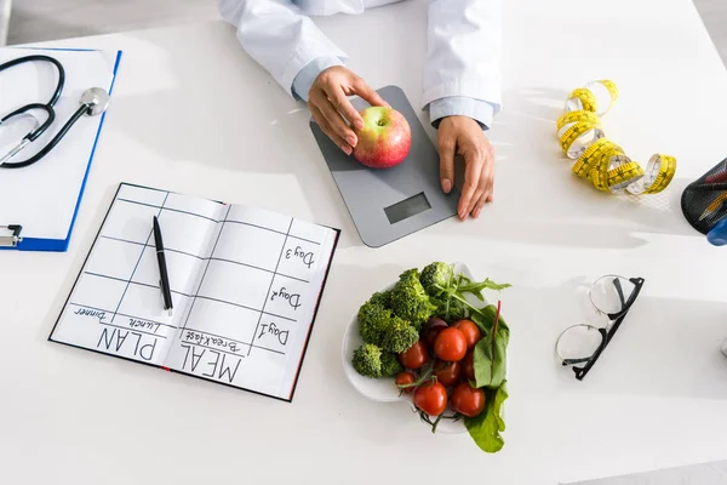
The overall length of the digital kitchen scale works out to 0.198 metres.
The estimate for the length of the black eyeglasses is 0.133 metres.
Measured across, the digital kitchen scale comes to 0.140 metres.
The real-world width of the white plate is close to 0.191 metres.
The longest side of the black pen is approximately 0.127 metres.
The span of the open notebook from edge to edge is 0.309 metres.
